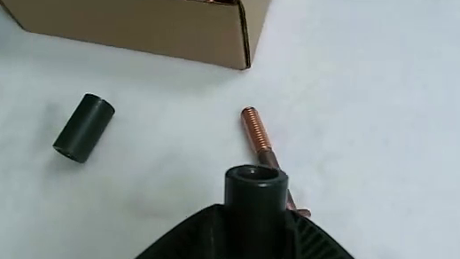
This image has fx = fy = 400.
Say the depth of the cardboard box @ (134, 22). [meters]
The depth is 0.221 m.
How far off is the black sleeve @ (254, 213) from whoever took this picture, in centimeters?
12.3 cm from the camera.
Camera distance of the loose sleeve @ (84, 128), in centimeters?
I'd say 21.0 cm.
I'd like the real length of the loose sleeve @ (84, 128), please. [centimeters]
It measures roughly 3.6 cm.
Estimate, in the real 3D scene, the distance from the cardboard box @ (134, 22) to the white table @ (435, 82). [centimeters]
Around 17.2 cm, point to point.
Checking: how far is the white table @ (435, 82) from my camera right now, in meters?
The depth is 0.229 m.
